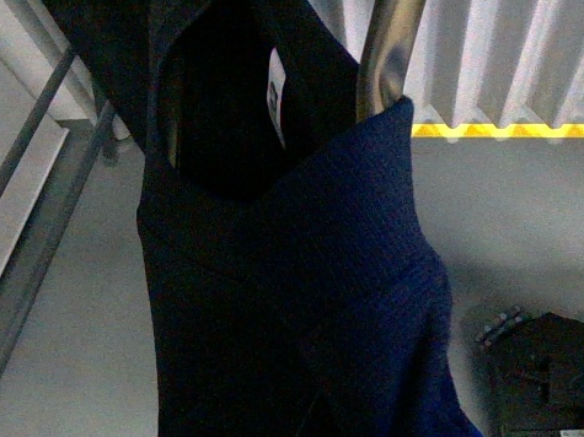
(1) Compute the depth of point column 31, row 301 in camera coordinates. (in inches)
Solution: It's roughly 57.0 in from the lens.
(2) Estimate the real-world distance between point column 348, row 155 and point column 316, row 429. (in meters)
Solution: That's roughly 0.037 m.
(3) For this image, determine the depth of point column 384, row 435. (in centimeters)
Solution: About 6.5 cm.
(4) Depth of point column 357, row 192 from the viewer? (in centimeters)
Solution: Maybe 6.2 cm.
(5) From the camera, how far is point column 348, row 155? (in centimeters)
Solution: It's 6.2 cm away.
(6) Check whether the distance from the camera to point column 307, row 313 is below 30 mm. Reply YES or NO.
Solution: NO
